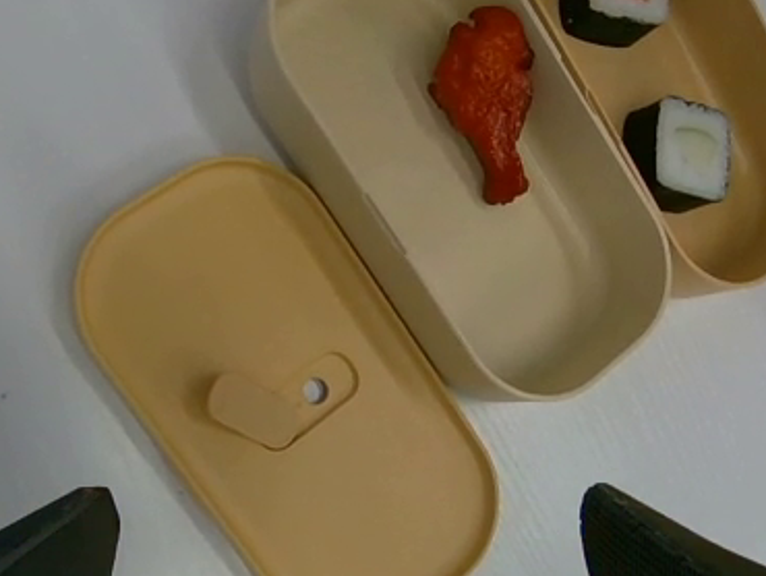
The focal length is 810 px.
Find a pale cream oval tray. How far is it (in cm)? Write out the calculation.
Pixel: (564, 268)
Opposite edges: (348, 234), (570, 75)
Span in the image = sqrt((570 - 348)^2 + (234 - 75)^2) = 273 px
Physical span ≈ 10.6 cm
Distance = focal length * physical span / span in the image = 810 * 10.6 / 273 = 31.5 cm
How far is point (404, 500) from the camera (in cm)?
31.5
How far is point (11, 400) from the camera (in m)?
0.27
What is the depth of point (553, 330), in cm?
34.2
